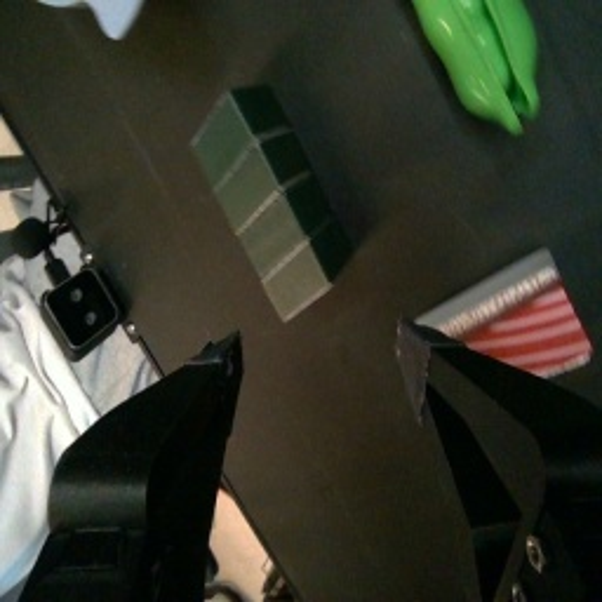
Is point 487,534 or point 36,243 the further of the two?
point 36,243

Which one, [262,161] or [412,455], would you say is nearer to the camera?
[262,161]

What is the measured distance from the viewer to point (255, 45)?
196mm

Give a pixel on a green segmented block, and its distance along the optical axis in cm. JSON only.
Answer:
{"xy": [278, 203], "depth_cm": 17.6}

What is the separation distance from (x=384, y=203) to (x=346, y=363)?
0.077 metres

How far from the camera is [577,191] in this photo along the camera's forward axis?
15.4 centimetres

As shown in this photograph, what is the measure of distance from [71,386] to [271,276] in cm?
48.5

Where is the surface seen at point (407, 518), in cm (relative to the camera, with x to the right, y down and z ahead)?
(6.9, 10.8, 24.0)

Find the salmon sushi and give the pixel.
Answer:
(511, 316)

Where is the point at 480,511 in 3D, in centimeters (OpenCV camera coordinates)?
(5.0, 4.5, 10.3)

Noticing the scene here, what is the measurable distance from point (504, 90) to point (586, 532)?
115mm

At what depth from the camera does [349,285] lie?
8.34 inches

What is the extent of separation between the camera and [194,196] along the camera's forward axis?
0.798 ft

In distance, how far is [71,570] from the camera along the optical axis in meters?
0.065

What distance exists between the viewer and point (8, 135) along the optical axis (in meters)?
0.310

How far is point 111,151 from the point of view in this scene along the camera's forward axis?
0.867 feet

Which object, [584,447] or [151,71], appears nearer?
[584,447]

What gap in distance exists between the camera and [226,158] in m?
0.179

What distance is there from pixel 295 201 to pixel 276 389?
0.377 feet
